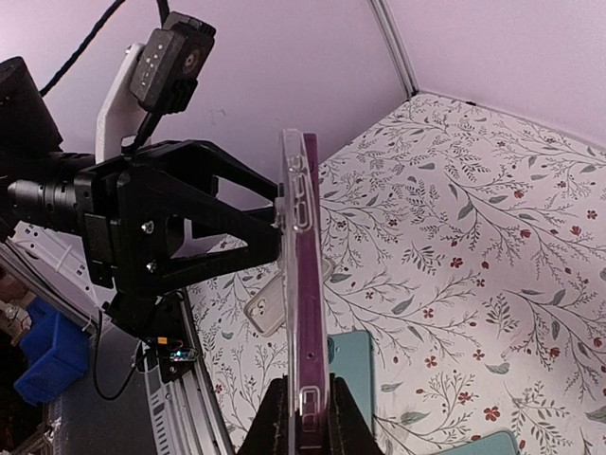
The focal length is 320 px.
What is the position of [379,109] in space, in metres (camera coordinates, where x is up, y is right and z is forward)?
(0.298, 0.191, 0.776)

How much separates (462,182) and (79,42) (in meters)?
0.715

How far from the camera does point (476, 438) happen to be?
0.239 meters

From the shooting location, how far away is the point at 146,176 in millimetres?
132

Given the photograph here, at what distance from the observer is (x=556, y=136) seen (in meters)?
0.425

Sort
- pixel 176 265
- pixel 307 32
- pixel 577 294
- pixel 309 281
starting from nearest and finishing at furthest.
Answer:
pixel 309 281 → pixel 176 265 → pixel 577 294 → pixel 307 32

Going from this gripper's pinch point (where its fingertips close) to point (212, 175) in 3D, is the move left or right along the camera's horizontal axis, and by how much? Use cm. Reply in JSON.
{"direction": "left", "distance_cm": 6.0}

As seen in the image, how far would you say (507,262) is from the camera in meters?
0.348

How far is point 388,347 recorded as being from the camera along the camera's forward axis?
357 millimetres

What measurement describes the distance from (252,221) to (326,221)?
418 mm

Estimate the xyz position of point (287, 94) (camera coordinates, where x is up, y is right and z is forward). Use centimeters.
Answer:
(28.4, -3.7, 65.9)

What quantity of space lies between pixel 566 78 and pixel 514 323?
0.403 meters

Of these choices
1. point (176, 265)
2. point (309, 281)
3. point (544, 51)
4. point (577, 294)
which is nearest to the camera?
point (309, 281)

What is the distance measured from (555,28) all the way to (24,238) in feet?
2.805

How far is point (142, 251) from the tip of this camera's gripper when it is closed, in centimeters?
10.3

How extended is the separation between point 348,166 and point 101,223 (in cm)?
55.4

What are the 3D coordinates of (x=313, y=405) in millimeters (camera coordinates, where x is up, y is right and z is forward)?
(-45, 2, 73)

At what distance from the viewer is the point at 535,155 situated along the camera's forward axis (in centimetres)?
42.5

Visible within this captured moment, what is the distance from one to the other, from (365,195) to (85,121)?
0.548 metres

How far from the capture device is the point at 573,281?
283mm

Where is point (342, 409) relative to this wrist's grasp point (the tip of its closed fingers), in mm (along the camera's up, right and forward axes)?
(6, 8, -22)

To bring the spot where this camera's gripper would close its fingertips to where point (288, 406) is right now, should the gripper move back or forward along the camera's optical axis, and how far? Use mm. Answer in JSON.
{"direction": "back", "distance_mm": 18}

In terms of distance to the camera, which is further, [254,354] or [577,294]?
[254,354]

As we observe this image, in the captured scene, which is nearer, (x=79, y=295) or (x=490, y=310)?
(x=490, y=310)

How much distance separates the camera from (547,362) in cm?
24.9

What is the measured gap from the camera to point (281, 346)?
0.429m

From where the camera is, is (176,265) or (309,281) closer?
(309,281)
